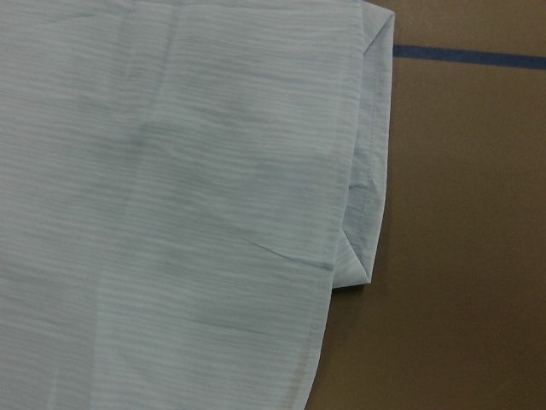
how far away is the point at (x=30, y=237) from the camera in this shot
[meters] Roughly 0.285 meters from the viewpoint.
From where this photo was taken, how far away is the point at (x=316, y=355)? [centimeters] 26.8 centimeters, roughly.
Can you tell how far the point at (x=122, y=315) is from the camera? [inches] 10.8 inches.
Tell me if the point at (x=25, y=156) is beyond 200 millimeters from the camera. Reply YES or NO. YES
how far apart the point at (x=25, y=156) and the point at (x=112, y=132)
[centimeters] The distance is about 6.8 centimeters.
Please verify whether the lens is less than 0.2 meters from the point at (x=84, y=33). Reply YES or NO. NO
